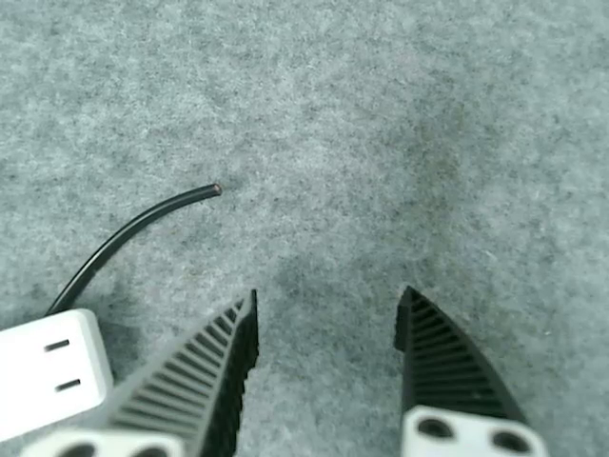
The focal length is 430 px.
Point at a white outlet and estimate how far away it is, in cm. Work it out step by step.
Location: (43, 376)
Opposite edges: (30, 322), (60, 420)
Apparent span = √((60 − 30)² + (420 − 322)²) = 102 px
Physical span ≈ 2.7 cm
Distance = focal length × physical span ÷ apparent span = 430 × 2.7 ÷ 102 = 11.4 cm
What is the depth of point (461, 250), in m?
0.14
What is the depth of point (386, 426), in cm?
13.6
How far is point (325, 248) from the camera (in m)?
0.14
